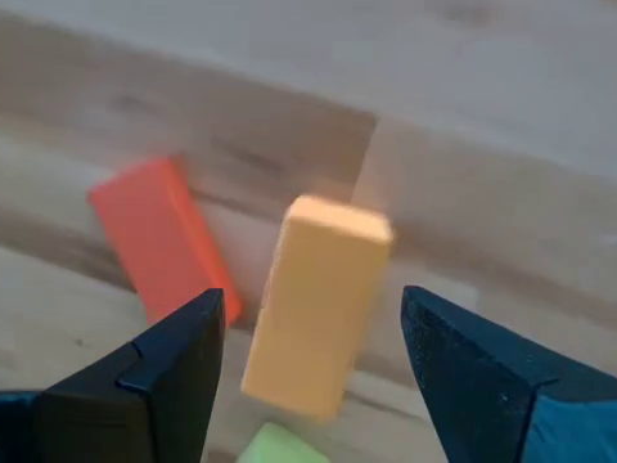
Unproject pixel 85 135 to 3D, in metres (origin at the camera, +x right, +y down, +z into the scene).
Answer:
(-0.081, -0.035, 0.144)

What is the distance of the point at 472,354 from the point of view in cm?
7.6

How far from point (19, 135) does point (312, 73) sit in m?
0.11

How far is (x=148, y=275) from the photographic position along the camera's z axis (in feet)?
0.45

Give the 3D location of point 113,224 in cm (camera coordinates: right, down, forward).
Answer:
(-6.5, -0.2, 13.5)

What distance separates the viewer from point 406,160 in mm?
136

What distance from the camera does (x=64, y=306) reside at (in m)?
0.16

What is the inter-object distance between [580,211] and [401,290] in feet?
0.20

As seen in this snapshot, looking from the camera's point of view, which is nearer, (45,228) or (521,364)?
(521,364)

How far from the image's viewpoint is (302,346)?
0.12 metres

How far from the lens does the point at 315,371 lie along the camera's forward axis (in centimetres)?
12.5

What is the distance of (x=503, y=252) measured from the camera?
0.14m

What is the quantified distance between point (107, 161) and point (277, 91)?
6.7 cm

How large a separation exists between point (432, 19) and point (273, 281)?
90 mm

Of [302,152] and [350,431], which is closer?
[302,152]

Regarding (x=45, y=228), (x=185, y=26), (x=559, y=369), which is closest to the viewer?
(x=559, y=369)

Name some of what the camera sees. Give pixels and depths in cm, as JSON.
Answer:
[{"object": "red brick", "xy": [158, 251], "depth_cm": 13.6}, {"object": "orange oblong brick", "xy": [316, 306], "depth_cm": 11.9}, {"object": "green block", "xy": [277, 446], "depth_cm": 15.6}]

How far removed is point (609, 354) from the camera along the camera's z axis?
0.14 m
